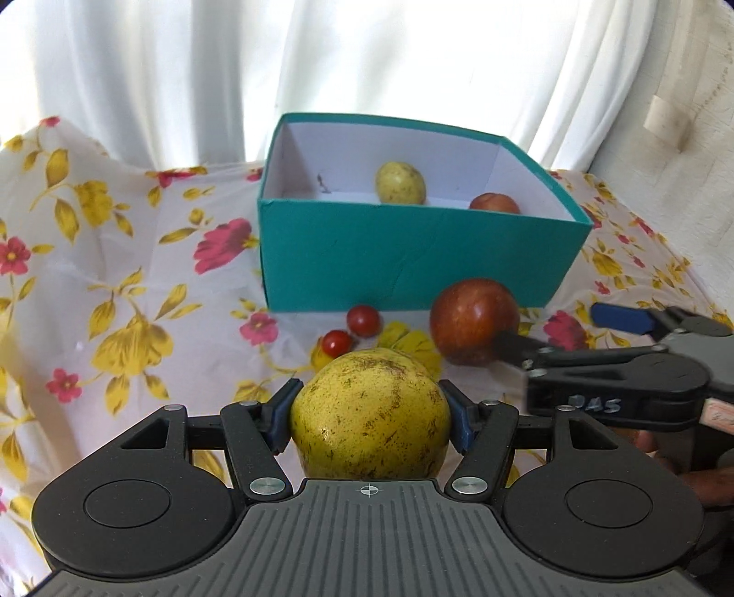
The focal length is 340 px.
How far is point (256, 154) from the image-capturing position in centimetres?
46.4

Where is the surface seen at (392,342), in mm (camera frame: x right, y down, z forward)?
(20, 33, 282)

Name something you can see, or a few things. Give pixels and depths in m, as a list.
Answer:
- red fruit (494, 202): 0.358 m
- speckled yellow fruit (370, 413): 0.097 m
- teal box (413, 257): 0.258 m
- floral cloth (115, 285): 0.267 m

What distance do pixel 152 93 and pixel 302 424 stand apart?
20.53 inches

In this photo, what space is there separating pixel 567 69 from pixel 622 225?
326 mm

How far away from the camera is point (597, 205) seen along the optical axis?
0.57 meters

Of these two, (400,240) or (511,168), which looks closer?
(400,240)

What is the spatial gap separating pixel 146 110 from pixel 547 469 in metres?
0.58

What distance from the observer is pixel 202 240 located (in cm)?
34.2

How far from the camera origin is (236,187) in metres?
0.42

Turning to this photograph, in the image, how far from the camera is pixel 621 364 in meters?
0.12

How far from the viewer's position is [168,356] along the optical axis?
0.24 m

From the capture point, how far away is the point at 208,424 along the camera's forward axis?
87mm

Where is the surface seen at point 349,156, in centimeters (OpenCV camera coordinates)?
(-2.3, -18.1, 39.8)

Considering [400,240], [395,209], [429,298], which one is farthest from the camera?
[429,298]

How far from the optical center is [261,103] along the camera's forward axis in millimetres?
408

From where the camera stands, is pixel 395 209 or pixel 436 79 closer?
pixel 395 209

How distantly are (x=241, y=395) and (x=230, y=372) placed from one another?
0.88 inches
